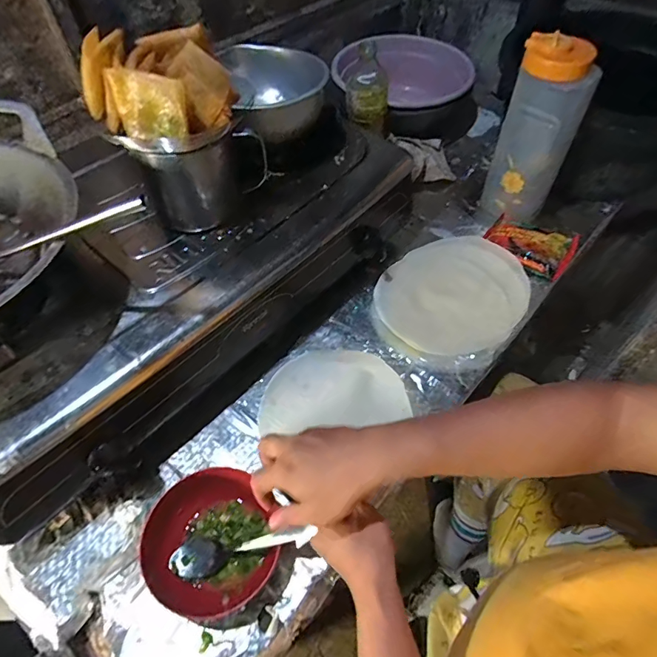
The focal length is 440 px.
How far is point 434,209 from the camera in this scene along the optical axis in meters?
0.830

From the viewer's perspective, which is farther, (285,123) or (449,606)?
(285,123)

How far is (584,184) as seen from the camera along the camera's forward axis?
81.9 centimetres

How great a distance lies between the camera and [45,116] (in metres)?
0.741

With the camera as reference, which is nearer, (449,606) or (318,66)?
(449,606)

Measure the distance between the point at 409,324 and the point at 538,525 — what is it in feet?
1.045

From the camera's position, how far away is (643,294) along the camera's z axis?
4.006ft

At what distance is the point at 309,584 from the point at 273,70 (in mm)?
708

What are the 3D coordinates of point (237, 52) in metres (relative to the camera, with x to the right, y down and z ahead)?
(-0.138, -0.416, 0.657)

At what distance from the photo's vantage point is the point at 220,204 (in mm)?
569

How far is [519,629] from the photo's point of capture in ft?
1.126

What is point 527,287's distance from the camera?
0.716 meters

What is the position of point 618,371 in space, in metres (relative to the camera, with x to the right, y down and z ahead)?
(0.467, 0.070, 0.701)

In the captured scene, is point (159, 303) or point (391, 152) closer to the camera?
point (159, 303)

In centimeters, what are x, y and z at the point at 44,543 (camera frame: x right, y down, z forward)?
(-32.9, 24.9, 50.4)

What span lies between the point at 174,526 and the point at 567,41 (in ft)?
2.702

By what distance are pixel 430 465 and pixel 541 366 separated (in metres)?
1.196

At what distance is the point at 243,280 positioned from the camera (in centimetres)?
52.9

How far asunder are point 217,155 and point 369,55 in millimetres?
412

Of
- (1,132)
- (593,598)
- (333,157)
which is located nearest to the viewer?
(593,598)

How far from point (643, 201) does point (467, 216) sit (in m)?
0.551

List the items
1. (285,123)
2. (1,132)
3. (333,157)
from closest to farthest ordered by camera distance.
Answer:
(1,132) < (285,123) < (333,157)

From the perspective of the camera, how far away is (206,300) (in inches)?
19.96
